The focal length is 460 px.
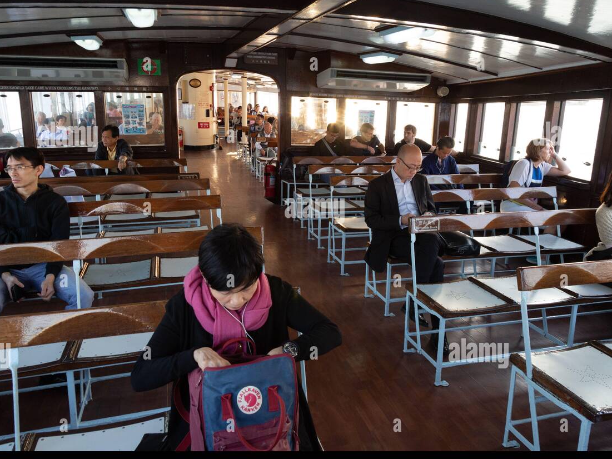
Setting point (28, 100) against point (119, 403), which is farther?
point (28, 100)

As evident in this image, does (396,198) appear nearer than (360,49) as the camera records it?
Yes

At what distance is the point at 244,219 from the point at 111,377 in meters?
4.95

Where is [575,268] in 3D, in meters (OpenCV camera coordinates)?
(1.38, 0.20, 2.32)

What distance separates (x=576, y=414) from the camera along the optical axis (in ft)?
6.49

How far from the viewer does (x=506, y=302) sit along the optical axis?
2.98 metres

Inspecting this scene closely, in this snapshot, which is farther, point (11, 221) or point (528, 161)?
point (528, 161)

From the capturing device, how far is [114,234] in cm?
449

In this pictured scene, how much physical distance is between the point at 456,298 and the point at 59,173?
5.98m

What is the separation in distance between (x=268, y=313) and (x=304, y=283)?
10.3ft

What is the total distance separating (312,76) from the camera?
860cm

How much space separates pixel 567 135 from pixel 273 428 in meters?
6.09

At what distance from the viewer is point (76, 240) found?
2820 millimetres

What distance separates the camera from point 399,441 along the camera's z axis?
2.54 metres

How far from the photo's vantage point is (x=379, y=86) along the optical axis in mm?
8492

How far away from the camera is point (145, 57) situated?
8.23 meters

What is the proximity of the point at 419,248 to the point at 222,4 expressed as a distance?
8.35 ft

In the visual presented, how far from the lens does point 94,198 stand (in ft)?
18.9

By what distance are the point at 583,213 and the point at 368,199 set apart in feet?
5.91

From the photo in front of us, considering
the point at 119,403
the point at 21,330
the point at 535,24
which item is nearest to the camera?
the point at 21,330

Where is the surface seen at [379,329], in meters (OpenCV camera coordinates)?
(0.62, 0.84, 3.85)

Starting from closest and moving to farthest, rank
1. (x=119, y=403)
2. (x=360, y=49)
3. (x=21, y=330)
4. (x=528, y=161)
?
(x=21, y=330)
(x=119, y=403)
(x=528, y=161)
(x=360, y=49)

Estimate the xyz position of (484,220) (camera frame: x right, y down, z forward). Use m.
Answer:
(1.36, -0.07, 3.49)
